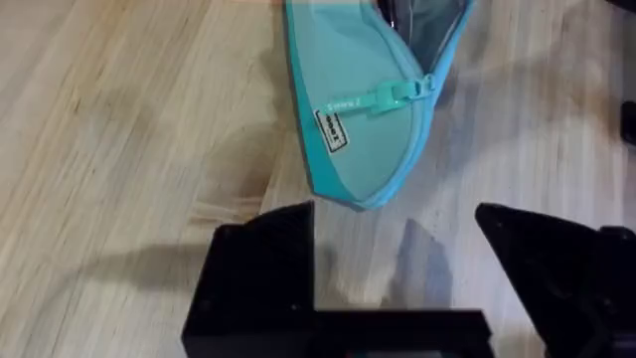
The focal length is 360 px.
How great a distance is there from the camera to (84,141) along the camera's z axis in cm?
25.4

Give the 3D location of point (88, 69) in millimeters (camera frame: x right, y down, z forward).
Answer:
(-167, -84, 268)

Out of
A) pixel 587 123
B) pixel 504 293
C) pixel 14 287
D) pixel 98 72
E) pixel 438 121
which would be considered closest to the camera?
pixel 14 287

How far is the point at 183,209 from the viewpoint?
0.256 meters

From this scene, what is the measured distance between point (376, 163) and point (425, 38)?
0.111 metres

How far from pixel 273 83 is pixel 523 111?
9.27 inches

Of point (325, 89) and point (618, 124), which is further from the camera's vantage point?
point (618, 124)

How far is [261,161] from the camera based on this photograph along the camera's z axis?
0.909 feet

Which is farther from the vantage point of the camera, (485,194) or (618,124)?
(618,124)

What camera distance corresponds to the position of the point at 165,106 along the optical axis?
10.72 inches

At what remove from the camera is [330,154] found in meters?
0.252

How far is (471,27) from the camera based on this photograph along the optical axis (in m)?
0.355

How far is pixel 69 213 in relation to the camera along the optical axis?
0.241m

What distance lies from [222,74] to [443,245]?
0.735 ft

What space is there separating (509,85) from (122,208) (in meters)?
0.351

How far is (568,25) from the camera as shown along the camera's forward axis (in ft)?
1.259

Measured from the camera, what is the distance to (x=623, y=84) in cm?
37.9

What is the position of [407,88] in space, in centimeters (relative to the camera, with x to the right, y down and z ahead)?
(5.3, -5.4, 20.8)

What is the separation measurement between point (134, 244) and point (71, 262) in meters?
0.039

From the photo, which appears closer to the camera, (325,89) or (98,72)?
(325,89)

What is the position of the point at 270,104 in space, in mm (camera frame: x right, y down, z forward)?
(-36, -62, 290)

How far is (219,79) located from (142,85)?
56 millimetres

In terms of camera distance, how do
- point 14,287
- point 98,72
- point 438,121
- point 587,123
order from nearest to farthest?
1. point 14,287
2. point 98,72
3. point 438,121
4. point 587,123
